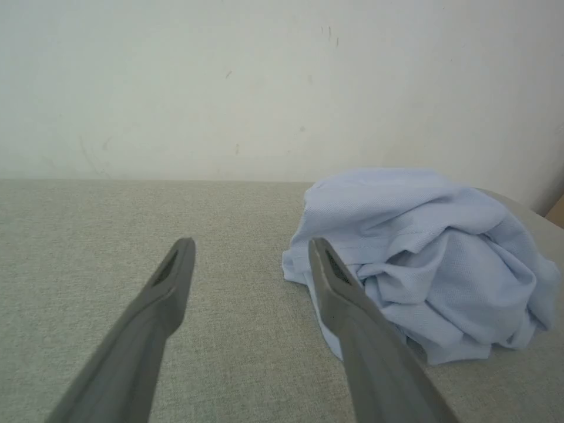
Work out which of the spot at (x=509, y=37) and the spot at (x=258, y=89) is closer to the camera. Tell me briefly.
The spot at (x=258, y=89), I think.
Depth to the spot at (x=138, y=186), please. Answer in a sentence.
It's about 364 millimeters away.
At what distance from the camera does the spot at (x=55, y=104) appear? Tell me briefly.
422 millimeters, roughly.
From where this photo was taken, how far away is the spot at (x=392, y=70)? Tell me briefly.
Maybe 561 millimeters.
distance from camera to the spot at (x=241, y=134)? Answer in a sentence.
I'd estimate 547 millimeters.
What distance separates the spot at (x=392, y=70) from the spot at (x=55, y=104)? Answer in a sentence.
I'd say 589 millimeters.
